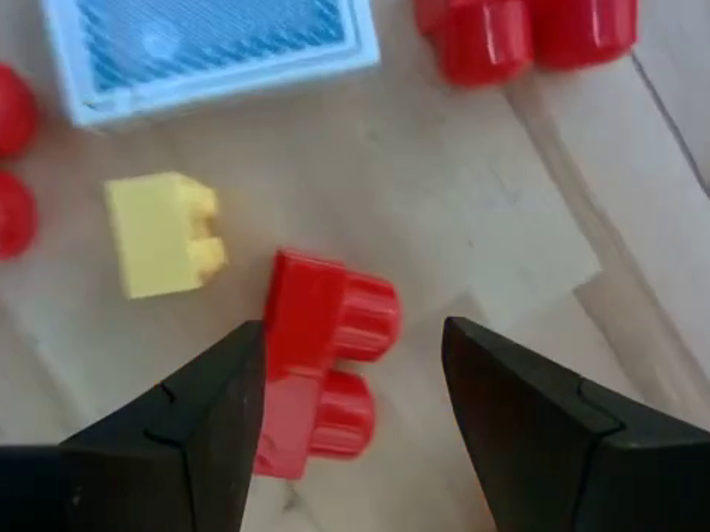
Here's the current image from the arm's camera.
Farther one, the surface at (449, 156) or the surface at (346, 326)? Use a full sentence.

Between the surface at (449, 156) and the surface at (346, 326), the one lying at greater depth is the surface at (449, 156).

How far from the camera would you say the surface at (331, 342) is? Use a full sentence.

The surface at (331, 342) lies at roughly 13.6cm from the camera.

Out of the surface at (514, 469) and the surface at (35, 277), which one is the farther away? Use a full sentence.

In terms of distance to the camera, between the surface at (514, 469) and the surface at (35, 277) the larger belongs to the surface at (35, 277).

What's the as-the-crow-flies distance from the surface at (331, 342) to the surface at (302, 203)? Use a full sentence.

The distance from the surface at (331, 342) to the surface at (302, 203) is 5.0cm.

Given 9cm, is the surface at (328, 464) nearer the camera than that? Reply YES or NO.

NO

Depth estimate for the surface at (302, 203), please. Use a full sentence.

Judging by eye, the surface at (302, 203) is 16.2cm from the camera.

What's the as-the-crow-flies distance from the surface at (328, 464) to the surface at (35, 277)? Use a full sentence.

The vector from the surface at (328, 464) to the surface at (35, 277) has a length of 11.8cm.

